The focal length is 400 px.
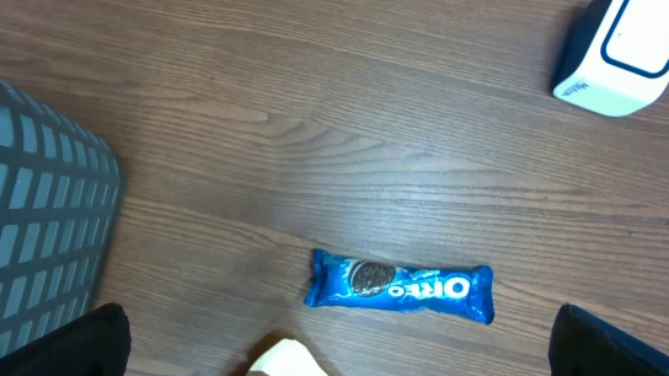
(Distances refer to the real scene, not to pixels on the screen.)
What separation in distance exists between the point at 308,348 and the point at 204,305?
0.391ft

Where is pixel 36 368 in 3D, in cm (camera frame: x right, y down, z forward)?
(-5.0, 3.0, 6.6)

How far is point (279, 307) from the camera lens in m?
0.428

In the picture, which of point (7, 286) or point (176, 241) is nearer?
point (7, 286)

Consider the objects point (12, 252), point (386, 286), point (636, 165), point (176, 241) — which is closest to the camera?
point (12, 252)

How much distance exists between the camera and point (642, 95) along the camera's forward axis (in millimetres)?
401

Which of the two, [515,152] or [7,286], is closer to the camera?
[7,286]

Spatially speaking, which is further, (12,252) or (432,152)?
(432,152)

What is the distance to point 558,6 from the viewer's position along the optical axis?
0.467 m

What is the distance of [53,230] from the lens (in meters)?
0.281

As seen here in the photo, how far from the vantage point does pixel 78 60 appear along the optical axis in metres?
0.433

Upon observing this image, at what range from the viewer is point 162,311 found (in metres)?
0.421

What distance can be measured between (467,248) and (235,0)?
381mm

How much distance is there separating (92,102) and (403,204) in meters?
0.357

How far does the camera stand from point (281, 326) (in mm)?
426

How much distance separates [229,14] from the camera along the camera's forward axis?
17.55 inches

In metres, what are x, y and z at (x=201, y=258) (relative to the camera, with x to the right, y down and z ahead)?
(-0.143, 0.076, 0.426)

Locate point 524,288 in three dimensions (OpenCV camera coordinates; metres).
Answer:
(0.211, 0.112, 0.443)

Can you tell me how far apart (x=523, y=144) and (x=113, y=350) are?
1.505ft

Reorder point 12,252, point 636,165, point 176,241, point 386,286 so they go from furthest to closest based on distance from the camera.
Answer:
1. point 636,165
2. point 176,241
3. point 386,286
4. point 12,252

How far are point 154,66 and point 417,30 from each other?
0.298m

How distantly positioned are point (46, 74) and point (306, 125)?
0.289 metres

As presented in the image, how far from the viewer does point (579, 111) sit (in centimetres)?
45.9
